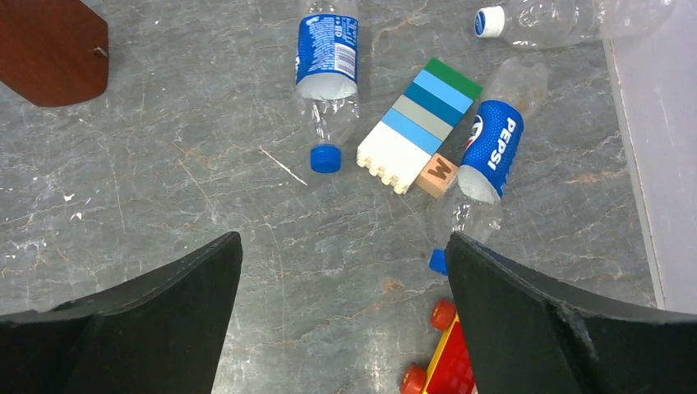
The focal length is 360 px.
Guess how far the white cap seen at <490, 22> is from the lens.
approximately 380 mm
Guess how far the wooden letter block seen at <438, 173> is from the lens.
approximately 347 mm
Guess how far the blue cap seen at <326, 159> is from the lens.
approximately 336 mm
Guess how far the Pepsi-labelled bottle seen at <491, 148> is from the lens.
approximately 320 mm
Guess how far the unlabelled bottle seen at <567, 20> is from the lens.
approximately 392 mm
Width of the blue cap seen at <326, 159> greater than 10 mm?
yes
